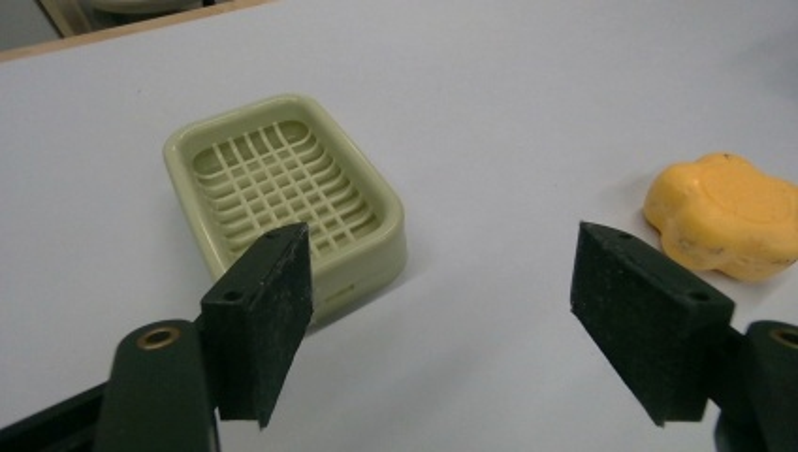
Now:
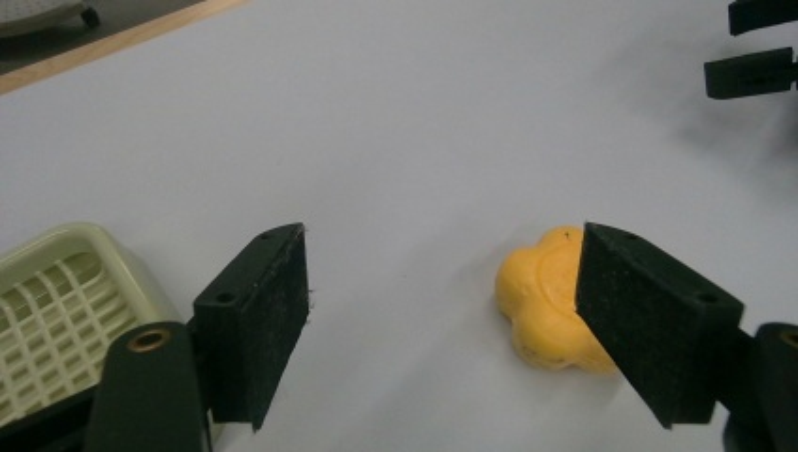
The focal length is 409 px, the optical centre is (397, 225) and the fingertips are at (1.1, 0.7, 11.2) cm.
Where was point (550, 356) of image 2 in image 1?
[711, 245]
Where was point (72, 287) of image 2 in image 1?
[283, 144]
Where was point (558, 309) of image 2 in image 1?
[721, 206]
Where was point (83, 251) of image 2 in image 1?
[294, 119]
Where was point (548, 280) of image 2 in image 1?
[711, 185]
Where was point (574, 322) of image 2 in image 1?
[738, 218]
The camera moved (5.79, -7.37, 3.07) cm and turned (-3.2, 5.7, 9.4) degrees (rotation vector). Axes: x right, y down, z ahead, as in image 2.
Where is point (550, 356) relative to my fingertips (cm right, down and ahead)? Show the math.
Same point in image 1: (711, 245)
Lens distortion: small
Without the rotation = (711, 245) rotated by (3.2, -5.7, -9.4) degrees = (649, 177)
Disparity in y = 177 - 356 = -179 px
Pixels from centre = 177 - 225 = -48 px
Depth = (focal length * move down - pixels from centre * move ahead) / disparity = (409 * (-7.37) - (-48) * 3.07) / (-179) = (-3014.33 - (-147.36)) / (-179) = -2866.97 / (-179) = 16.0 cm
Right of the camera = (x - centre x) * depth / focal length = (550 - 397) * 16.0 / 409 = 6.0 cm
Down from the camera = (y - centre y) * depth / focal length = (356 - 225) * 16.0 / 409 = 5.1 cm
Offset = (right, down, depth) - fingertips = (6.0, 5.1, 16.0) - (1.1, 0.7, 11.2) = (4.9, 4.4, 4.8) cm
Would the fingertips close on that exact spot? no
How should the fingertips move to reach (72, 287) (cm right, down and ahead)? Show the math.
Same point in image 1: (283, 144)
Lens distortion: small
Without the rotation = (283, 144) rotated by (3.2, -5.7, -9.4) degrees = (222, 141)
Disparity in x = 222 - 72 = 150 px
Pixels from centre = 222 - 397 = -175 px
Depth = (focal length * move right - pixels from centre * move ahead) / disparity = (409 * 5.79 - (-175) * 3.07) / 150 = (2368.11 - (-537.25)) / 150 = 2905.36 / 150 = 19.4 cm
Right of the camera: about -15.6 cm
Down from the camera: about 3.0 cm
Offset = (right, down, depth) - fingertips = (-15.6, 3.0, 19.4) - (1.1, 0.7, 11.2) = (-16.7, 2.3, 8.2) cm
Would the fingertips close on that exact spot? no
